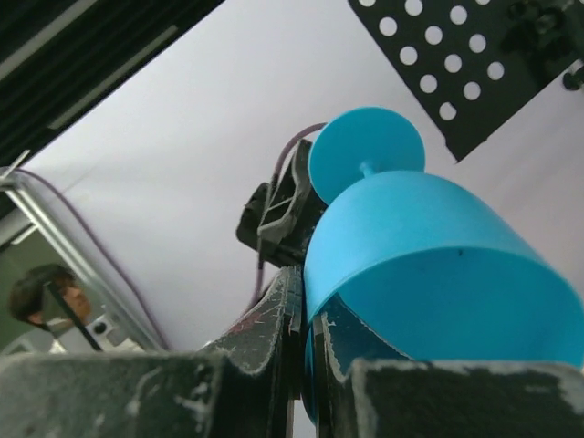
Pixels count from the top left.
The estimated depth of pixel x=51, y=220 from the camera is 31in.
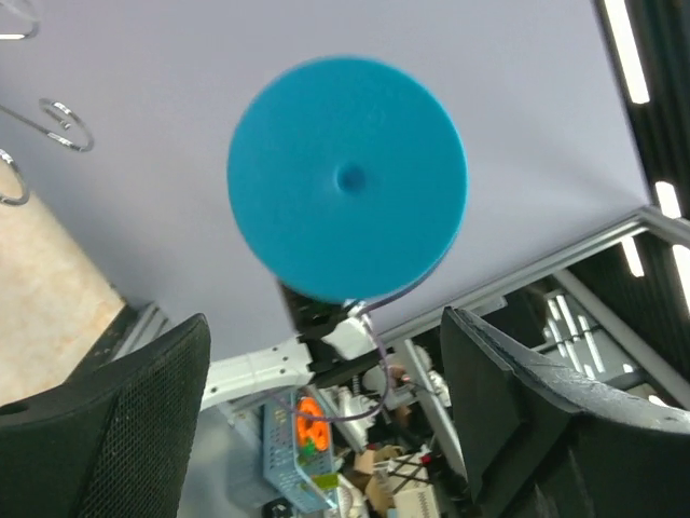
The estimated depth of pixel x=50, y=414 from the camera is 3in.
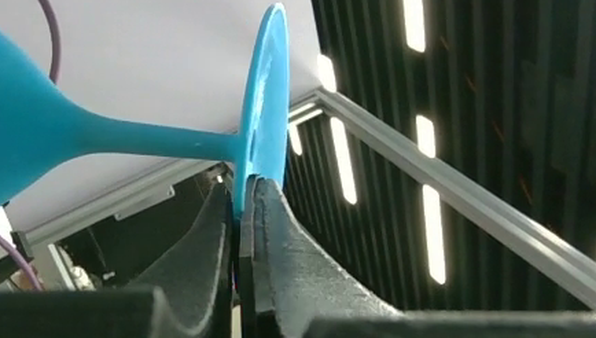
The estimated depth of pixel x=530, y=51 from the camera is 84in.
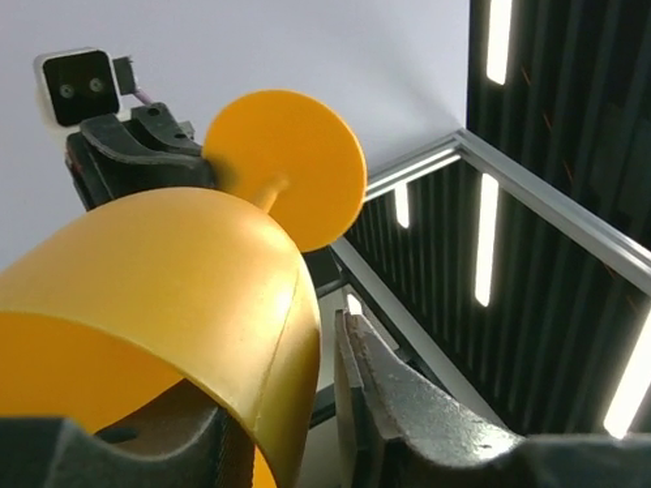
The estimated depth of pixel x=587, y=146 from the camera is 86in.
